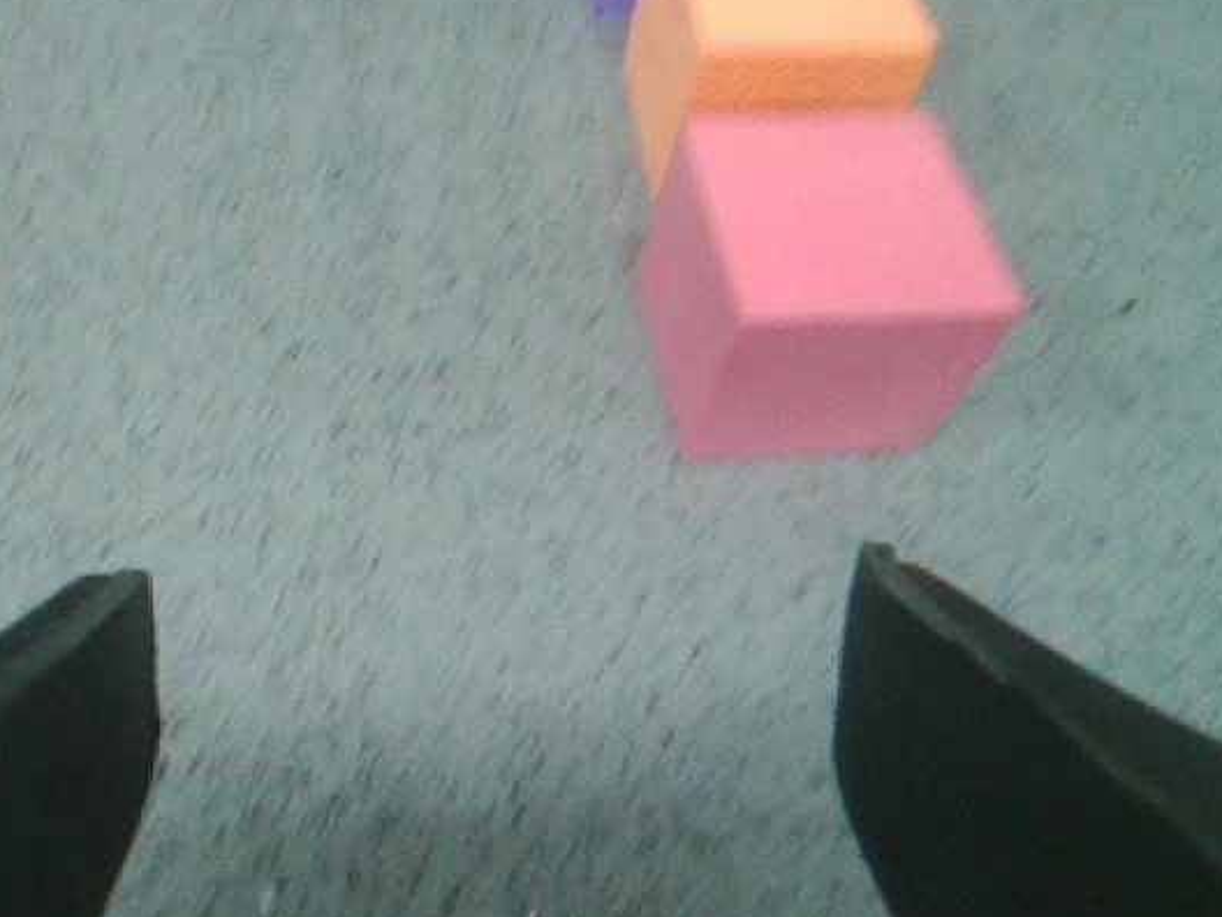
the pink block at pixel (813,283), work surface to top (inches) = 2.3
